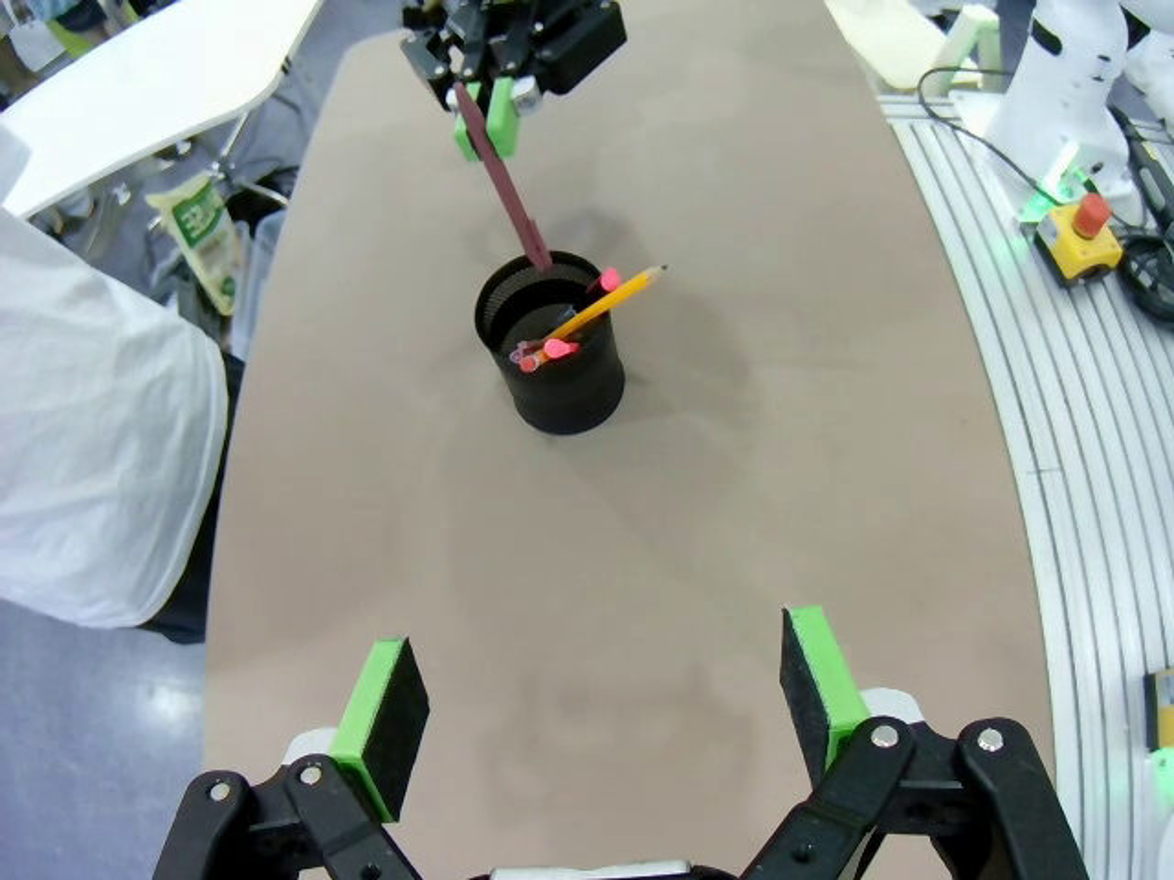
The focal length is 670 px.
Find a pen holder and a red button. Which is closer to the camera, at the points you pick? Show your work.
Pen holder: pixel (569, 395), depth ~ 41.5 cm
Red button: pixel (1094, 211), depth ~ 51.1 cm
Comparison: 41.5 < 51.1
Closer: pen holder
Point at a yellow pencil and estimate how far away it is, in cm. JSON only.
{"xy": [617, 294], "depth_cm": 35.8}
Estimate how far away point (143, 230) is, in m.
2.063
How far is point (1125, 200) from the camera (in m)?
0.599
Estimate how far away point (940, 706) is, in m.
0.360
